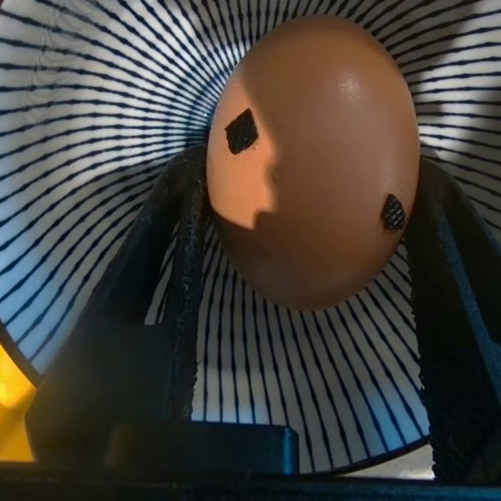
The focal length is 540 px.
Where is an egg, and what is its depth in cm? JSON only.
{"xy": [313, 161], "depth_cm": 8.8}
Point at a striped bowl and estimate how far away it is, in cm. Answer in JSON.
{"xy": [66, 145], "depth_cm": 10.6}
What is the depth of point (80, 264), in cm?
11.0
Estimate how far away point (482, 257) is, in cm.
9.1
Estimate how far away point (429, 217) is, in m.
0.097
